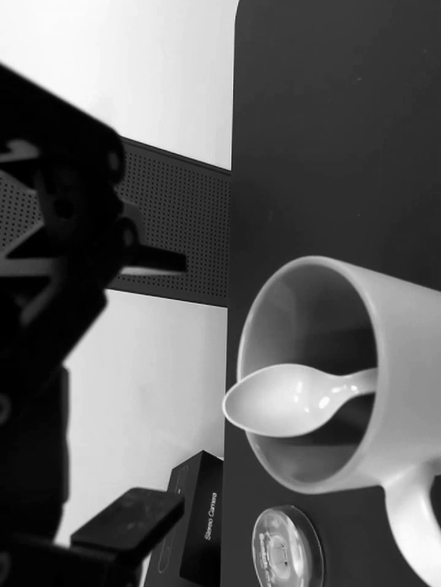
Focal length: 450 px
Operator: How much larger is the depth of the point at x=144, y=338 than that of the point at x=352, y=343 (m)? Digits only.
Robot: 0.630
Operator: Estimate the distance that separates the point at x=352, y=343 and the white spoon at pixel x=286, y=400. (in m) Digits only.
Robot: 0.049
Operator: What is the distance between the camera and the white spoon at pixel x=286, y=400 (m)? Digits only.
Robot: 0.180
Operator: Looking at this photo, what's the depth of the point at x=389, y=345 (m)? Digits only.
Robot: 0.130
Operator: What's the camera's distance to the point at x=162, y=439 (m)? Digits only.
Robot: 0.828
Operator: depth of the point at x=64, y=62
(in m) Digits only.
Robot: 0.885
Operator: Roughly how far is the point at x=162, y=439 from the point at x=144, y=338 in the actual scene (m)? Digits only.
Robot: 0.190
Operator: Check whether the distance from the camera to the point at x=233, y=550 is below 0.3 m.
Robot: Nope.
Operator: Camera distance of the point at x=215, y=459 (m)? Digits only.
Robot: 0.724
